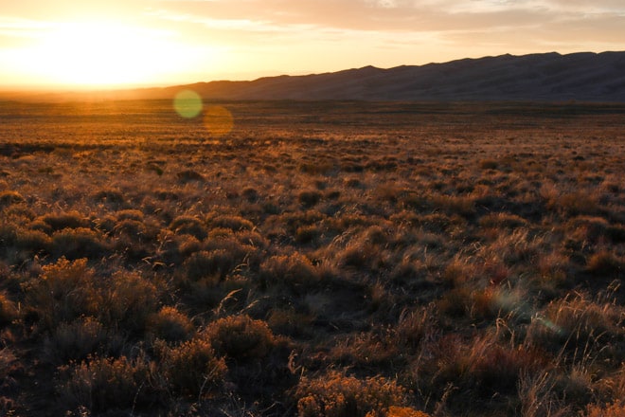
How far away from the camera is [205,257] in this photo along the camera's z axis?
7.62 meters

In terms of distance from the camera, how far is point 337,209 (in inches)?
477

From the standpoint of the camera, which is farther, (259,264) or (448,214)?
(448,214)

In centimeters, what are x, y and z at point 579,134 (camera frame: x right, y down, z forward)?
(2068, -578, 4315)

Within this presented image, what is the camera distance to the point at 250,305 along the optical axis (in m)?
5.81

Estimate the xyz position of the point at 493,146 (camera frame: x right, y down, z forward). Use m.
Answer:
(10.20, -3.50, 31.42)

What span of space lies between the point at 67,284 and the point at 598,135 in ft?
143

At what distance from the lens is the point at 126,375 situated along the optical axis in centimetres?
433

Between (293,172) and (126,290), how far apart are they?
1274 cm

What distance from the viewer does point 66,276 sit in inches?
252

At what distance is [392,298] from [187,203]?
7.14 metres

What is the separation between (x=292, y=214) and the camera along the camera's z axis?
11.3 meters

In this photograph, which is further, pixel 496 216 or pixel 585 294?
pixel 496 216

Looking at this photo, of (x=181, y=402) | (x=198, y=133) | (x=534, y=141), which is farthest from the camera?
(x=198, y=133)

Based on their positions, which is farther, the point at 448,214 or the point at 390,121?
the point at 390,121

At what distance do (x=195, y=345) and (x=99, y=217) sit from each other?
656cm

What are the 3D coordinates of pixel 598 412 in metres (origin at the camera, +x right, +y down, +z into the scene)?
(1.87, 1.32, 3.74)

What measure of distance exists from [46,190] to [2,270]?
739 centimetres

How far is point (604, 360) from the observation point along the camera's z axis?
491 cm

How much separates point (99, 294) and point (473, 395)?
12.4ft

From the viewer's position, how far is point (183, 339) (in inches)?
210

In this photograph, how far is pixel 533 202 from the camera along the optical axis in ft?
42.1

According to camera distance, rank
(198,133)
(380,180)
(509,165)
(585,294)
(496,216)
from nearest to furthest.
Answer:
(585,294)
(496,216)
(380,180)
(509,165)
(198,133)
